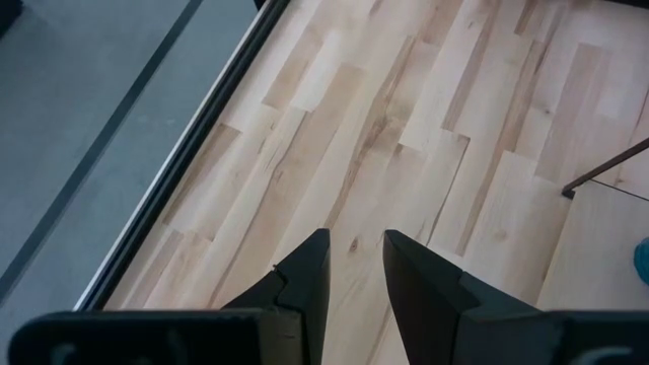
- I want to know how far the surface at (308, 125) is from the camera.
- 19.3 inches
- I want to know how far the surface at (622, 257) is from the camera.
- 13.5 inches
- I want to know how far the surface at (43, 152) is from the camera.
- 64.5 inches
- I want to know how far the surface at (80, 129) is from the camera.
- 64.9 inches
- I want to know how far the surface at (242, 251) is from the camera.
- 17.6 inches
